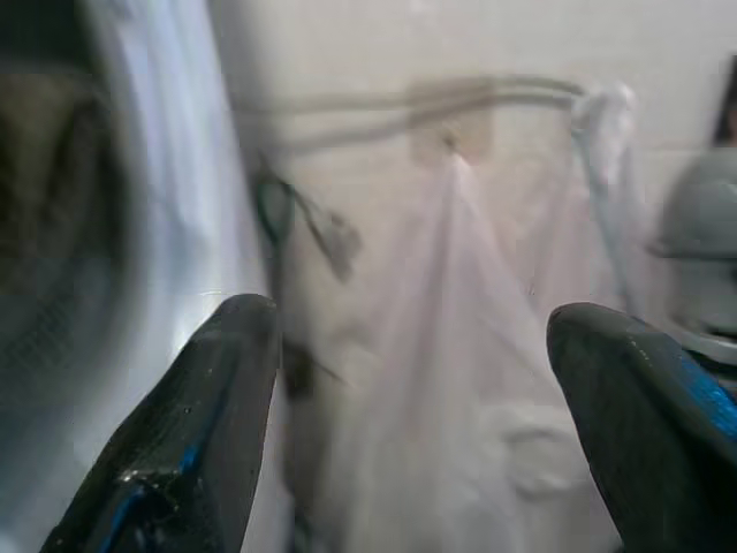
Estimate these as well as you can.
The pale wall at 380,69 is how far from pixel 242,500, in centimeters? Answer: Roughly 43.0 cm.
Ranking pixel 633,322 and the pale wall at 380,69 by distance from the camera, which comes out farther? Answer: The pale wall at 380,69 is more distant.
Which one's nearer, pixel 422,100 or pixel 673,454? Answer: That's pixel 673,454.
